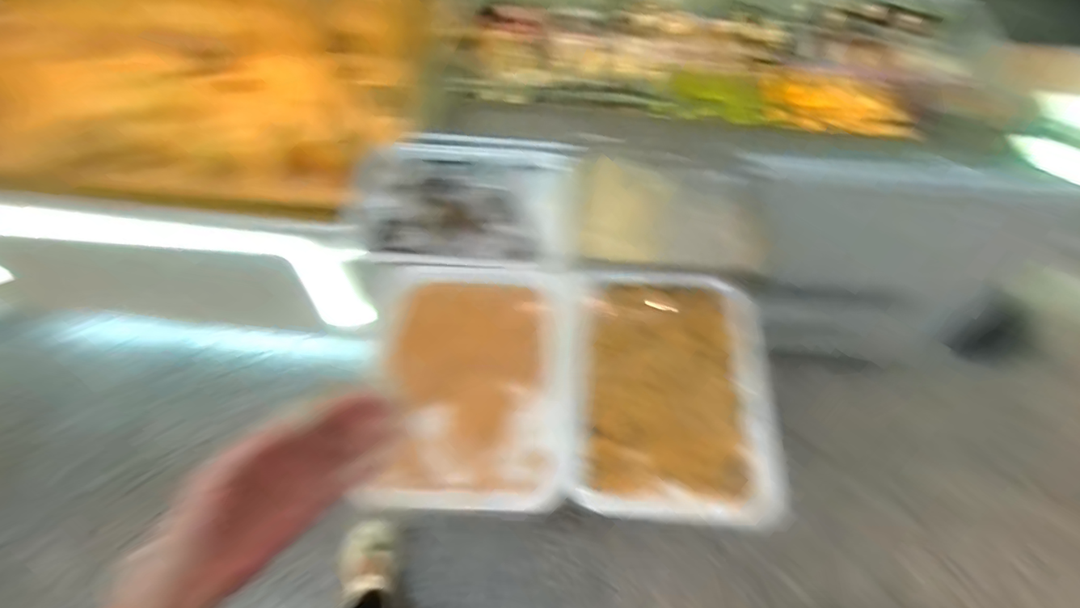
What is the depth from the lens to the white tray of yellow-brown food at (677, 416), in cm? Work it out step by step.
Opposite edges: (681, 273), (681, 523)
Physical span across the view ~ 36.9 cm
Apparent span = 523 - 273 = 250 px
Focal length ~ 500 px
Distance from the camera = focal length * physical span / apparent span = 500 * 36.9 / 250 = 73.8 cm
